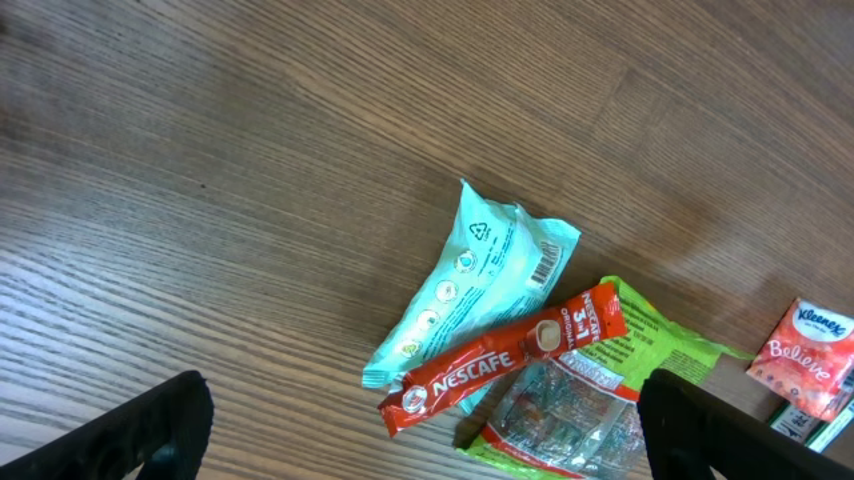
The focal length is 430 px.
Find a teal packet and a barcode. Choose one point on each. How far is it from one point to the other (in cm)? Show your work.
Teal packet: at (490, 282), depth ≈ 22.9 cm
Barcode: at (547, 264), depth ≈ 24.1 cm
Difference across the image ≈ 3.5 cm
Depth difference = 24.1 - 22.9 = 1.2 cm
Total distance = sqrt(difference across the image^2 + depth difference^2) = sqrt(3.5^2 + 1.2^2) = 3.7 cm
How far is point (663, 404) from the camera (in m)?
0.086
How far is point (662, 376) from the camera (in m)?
0.088
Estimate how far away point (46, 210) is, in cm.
20.0
